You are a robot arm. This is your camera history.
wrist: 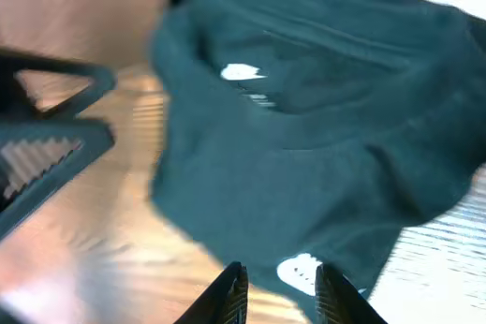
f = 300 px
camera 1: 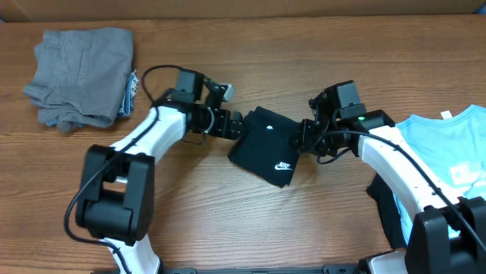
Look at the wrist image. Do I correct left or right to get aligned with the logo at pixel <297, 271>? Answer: Right.
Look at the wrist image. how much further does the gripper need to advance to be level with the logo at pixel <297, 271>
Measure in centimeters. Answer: Close to 7.7 centimetres.
